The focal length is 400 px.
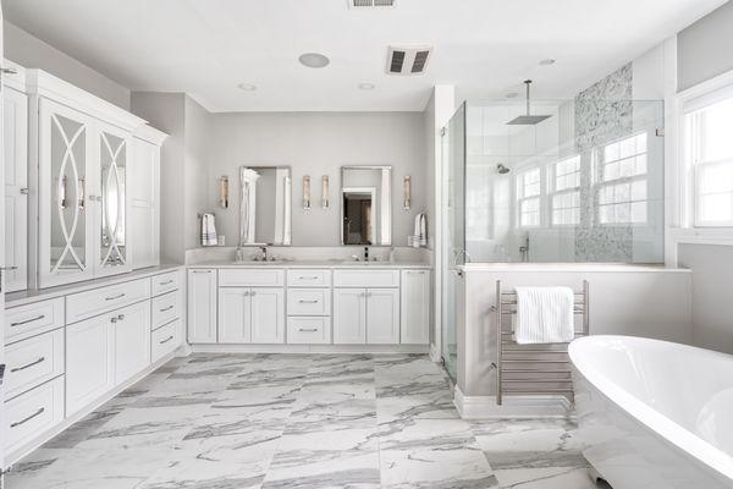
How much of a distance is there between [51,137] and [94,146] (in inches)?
15.6

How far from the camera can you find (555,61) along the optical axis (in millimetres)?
3244

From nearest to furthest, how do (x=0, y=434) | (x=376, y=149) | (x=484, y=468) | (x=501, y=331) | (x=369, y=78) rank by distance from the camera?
(x=0, y=434) → (x=484, y=468) → (x=501, y=331) → (x=369, y=78) → (x=376, y=149)

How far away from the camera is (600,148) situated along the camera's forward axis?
2.95 m

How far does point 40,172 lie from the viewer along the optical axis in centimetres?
247

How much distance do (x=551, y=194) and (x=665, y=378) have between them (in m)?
1.40

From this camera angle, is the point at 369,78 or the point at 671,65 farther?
the point at 369,78

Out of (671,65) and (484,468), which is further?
(671,65)

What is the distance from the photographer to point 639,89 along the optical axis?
10.2 feet

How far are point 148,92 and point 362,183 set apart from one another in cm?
233

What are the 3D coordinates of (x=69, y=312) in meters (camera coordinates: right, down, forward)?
(-1.79, 0.41, 2.43)

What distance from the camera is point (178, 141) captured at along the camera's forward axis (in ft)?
13.1

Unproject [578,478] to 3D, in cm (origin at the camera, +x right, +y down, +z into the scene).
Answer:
(106, 117, 202)

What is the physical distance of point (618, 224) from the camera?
2.93 m

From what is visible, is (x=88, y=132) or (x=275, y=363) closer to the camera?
(x=88, y=132)

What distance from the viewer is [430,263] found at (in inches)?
157

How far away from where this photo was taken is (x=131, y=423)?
2584 millimetres

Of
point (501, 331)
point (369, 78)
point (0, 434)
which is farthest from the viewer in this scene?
point (369, 78)

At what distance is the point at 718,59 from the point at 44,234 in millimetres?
4240

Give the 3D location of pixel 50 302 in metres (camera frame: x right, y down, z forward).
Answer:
(-1.79, 0.33, 2.29)

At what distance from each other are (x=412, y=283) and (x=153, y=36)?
9.61ft

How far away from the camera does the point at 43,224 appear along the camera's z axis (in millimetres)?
2482

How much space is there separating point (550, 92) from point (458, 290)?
2.36 metres
